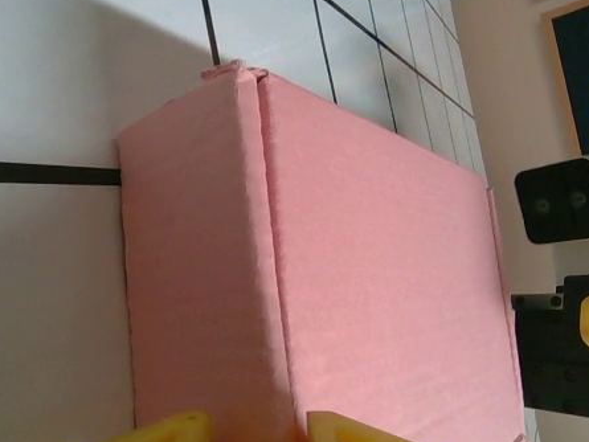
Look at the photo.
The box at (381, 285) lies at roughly 13 centimetres from the camera.
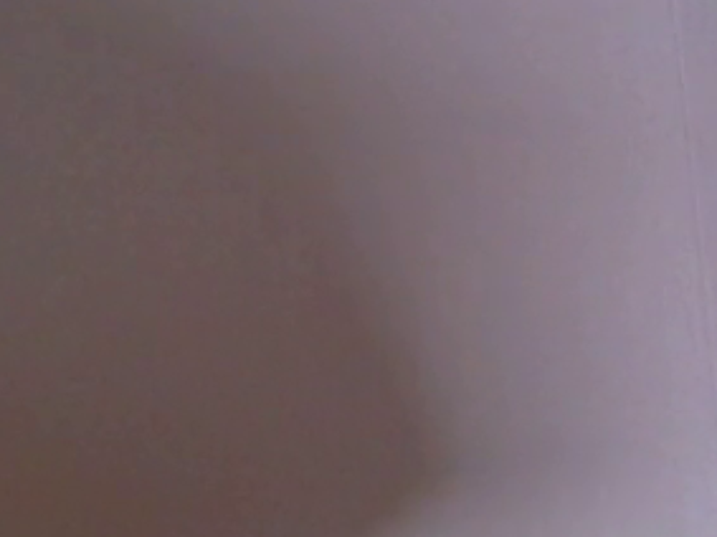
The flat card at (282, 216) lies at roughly 13 centimetres from the camera.
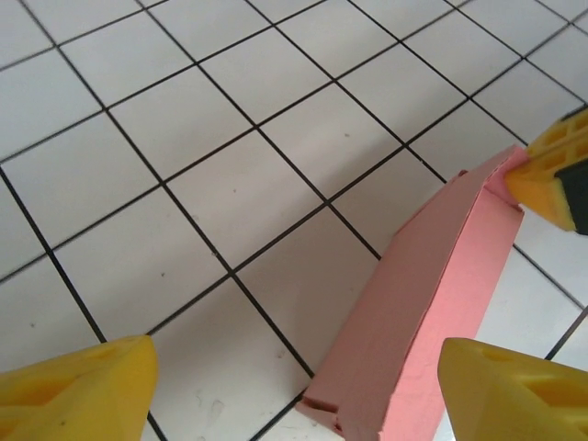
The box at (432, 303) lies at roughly 16 centimetres from the camera.
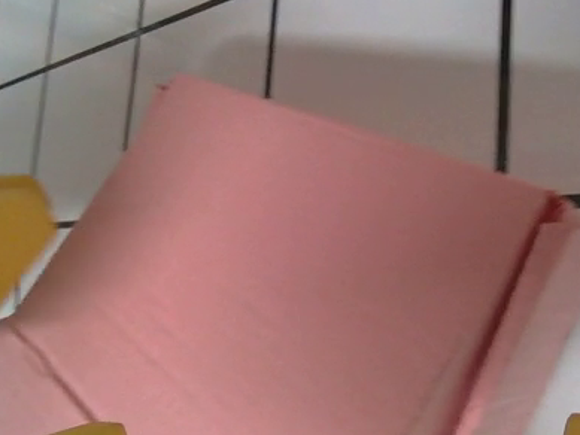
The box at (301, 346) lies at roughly 14 centimetres from the camera.
